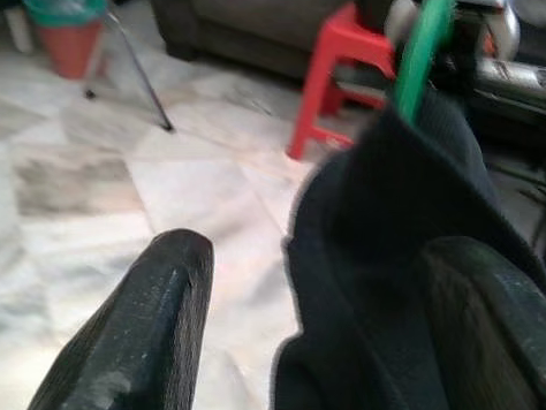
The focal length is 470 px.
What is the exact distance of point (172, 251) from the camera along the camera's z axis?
0.081 metres

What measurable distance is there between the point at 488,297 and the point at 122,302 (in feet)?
0.182

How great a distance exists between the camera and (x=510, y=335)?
0.064 meters

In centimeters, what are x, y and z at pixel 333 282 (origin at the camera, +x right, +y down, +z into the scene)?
(1.9, 2.5, 14.5)

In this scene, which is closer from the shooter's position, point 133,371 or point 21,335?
point 133,371

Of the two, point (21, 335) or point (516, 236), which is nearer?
point (516, 236)

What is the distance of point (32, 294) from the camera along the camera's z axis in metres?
1.072

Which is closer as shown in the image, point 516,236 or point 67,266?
point 516,236

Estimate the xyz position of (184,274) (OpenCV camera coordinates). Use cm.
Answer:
(-1.4, 1.1, 7.5)

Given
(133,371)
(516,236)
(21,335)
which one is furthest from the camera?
(21,335)

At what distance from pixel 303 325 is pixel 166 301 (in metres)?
0.087

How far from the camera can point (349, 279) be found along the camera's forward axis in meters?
0.141

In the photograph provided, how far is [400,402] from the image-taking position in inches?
4.37

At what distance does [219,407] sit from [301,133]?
88.7 centimetres

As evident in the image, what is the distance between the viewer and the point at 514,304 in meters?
0.067

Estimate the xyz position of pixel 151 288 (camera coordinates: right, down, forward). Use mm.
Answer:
(-18, 13, 70)

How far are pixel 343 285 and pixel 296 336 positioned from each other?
0.079ft

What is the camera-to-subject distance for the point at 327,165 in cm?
17.6

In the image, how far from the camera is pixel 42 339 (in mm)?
994

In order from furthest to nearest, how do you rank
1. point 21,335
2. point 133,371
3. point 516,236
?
point 21,335 > point 516,236 > point 133,371

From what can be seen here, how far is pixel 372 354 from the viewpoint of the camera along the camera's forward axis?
0.120 metres

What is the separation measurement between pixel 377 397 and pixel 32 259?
47.24 inches

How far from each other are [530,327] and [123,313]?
0.056 meters
